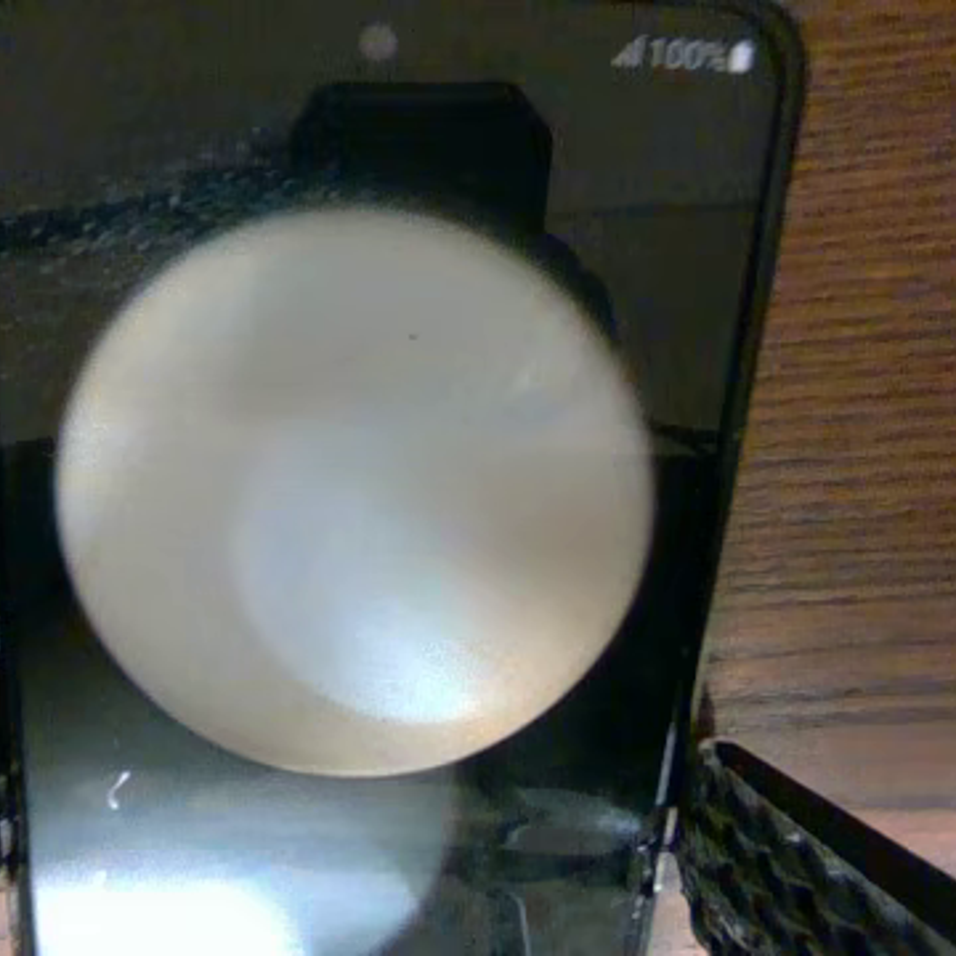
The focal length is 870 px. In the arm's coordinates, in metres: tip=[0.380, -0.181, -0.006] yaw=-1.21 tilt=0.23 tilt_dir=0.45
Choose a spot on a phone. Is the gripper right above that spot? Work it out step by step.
Phone: pixel (577, 128)
Where the gripper would land: (350, 780)
Error right in the image: about 0.020 m
Error up in the image: about 0.068 m
Image right, in the arm's axes = (cos(yaw), sin(yaw)) = (cos(-1.21), sin(-1.21)) = (0.353, -0.936)
Image up, in the arm's axes = (-sin(yaw), cos(yaw)) = (0.936, 0.353)
Move = error right * image right + error up * image up = 0.020 * (0.353, -0.936) + 0.068 * (0.936, 0.353) = (0.071, 0.005) m
Goal = tip + move = (0.380, -0.181) + (0.071, 0.005) = (0.451, -0.176) m
Length of the move = sqrt(0.071^2 + 0.005^2) = 0.071 m
Lined up (within 0.02 m)? 0.071 >= 0.02, so no
